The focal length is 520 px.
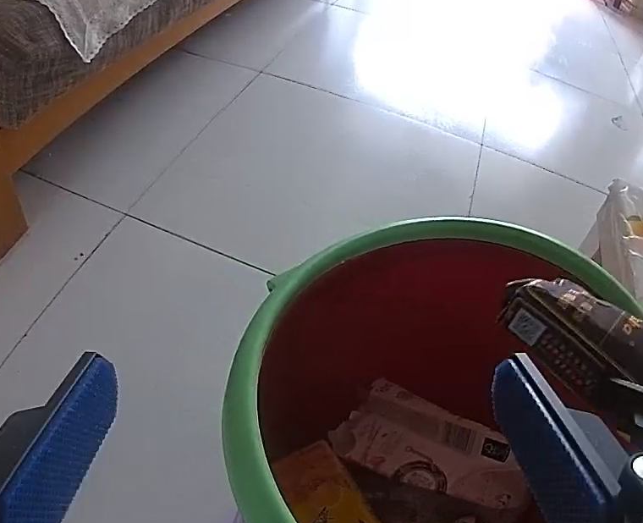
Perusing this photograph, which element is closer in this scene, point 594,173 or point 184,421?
point 184,421

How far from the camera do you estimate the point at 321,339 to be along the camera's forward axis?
1.032ft

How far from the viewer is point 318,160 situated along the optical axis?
3.532ft

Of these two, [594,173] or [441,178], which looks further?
[594,173]

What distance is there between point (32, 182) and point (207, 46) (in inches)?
26.28

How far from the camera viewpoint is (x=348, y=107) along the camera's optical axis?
1226 millimetres

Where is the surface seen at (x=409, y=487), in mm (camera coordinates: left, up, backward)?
(-65, -167, -355)

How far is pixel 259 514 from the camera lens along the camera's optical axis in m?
0.177

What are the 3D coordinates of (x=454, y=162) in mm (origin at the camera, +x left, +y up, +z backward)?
(-306, 224, -1150)

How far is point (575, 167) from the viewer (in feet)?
4.042

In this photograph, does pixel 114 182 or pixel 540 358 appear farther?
pixel 114 182

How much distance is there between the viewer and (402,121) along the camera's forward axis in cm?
122.4

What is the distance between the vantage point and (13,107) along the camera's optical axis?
65.8cm

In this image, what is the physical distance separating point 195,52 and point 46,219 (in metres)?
0.687

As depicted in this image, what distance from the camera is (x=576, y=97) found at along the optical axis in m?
1.516

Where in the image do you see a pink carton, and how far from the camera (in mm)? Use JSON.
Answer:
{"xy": [433, 439], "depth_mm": 365}

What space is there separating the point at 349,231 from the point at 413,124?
1.397 feet

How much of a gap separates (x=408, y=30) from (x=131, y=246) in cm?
124.3
